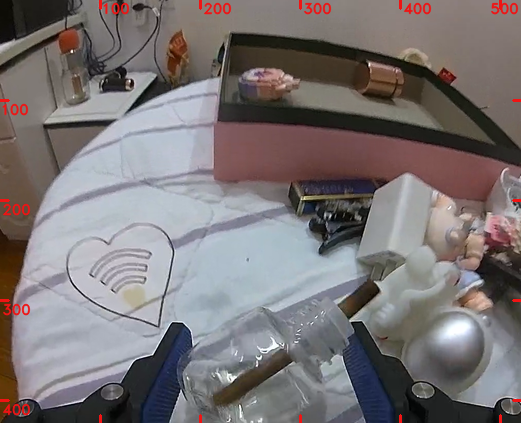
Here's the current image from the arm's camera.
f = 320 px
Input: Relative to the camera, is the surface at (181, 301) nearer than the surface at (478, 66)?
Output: yes
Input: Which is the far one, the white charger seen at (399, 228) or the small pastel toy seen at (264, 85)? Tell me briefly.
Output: The small pastel toy is the more distant one.
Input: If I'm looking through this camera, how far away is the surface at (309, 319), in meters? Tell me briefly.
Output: Depth: 0.105 m.
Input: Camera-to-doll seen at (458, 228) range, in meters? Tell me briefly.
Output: I'd say 0.166 m.
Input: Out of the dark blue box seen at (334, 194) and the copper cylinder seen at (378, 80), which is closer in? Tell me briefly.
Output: The dark blue box is in front.
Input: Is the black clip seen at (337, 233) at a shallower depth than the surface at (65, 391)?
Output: no
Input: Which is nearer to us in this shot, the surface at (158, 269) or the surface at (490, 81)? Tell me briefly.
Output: That's the surface at (158, 269).
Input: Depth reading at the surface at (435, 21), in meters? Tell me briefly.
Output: Approximately 0.936 m.
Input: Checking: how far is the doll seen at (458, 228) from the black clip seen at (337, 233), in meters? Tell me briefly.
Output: approx 0.077 m
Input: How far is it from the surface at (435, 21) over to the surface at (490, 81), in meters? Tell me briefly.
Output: Straight line: 0.396 m.
